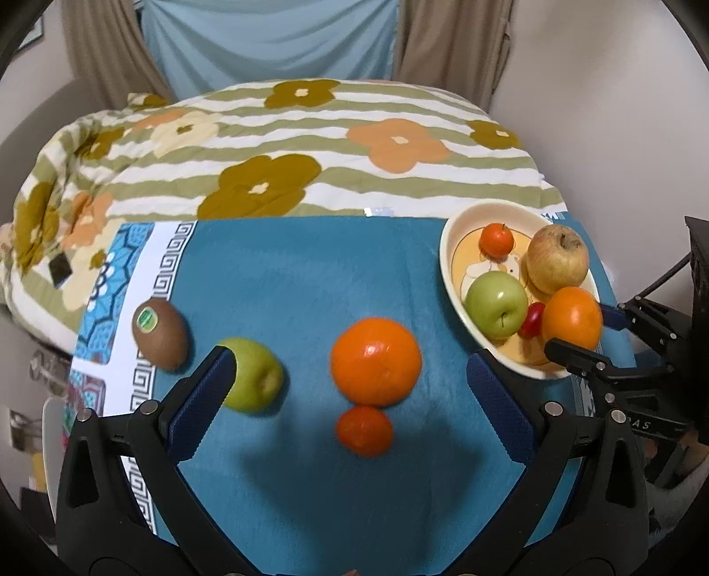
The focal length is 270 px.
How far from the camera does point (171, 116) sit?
748 millimetres

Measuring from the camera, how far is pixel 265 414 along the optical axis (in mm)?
176

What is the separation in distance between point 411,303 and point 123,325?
0.285 m

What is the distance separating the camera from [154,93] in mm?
947

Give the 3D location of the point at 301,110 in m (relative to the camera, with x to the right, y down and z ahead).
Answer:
(-0.169, -0.539, 0.789)

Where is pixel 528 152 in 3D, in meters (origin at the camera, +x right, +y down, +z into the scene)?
(0.757, -0.511, 0.913)

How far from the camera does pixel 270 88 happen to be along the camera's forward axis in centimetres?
87.2

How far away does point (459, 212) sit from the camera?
0.252m

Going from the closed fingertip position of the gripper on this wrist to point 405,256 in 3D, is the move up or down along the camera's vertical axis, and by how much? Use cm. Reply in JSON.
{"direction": "up", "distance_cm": 4.9}

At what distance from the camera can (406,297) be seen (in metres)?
0.238

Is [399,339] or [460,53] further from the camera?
[460,53]

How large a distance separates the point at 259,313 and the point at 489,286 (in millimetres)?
187

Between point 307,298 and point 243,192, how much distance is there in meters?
0.448

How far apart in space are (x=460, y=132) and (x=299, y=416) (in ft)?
3.005

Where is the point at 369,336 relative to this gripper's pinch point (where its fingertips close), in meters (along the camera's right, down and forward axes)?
(0.011, 0.005, 0.035)

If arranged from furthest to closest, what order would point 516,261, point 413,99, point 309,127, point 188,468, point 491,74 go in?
point 491,74 → point 413,99 → point 309,127 → point 516,261 → point 188,468

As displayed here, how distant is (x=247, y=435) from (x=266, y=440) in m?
0.015

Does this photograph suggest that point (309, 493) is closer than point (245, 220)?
Yes

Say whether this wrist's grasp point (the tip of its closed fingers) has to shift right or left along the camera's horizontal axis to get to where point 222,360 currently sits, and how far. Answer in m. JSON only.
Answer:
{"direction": "left", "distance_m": 0.050}

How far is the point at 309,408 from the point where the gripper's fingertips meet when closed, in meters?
0.090

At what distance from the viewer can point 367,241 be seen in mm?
273

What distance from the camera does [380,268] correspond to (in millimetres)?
254

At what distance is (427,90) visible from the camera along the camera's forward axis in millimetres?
931

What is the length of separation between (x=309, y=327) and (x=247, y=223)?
0.140m

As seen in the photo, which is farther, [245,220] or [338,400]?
[245,220]

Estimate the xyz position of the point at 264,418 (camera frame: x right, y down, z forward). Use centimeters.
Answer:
(-6.6, 11.0, 17.4)

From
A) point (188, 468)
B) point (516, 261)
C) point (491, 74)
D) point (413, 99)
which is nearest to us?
point (188, 468)
